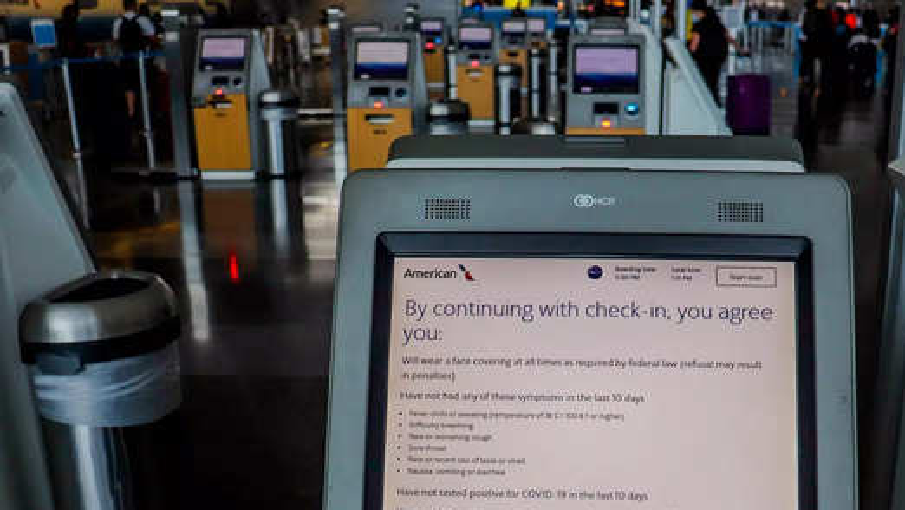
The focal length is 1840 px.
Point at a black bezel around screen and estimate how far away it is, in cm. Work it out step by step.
Location: (593, 250)
Edge pixels: (368, 396), (815, 403)
Size in the image = sqrt((815 - 368)**2 + (403 - 396)**2) = 447 px
Actual size ~ 32.2 cm
Distance = focal length * actual size / size in the image = 1840 * 32.2 / 447 = 132.5 cm
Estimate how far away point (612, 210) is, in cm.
132.5
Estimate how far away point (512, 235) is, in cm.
133.1
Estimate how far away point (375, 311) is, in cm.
132.5
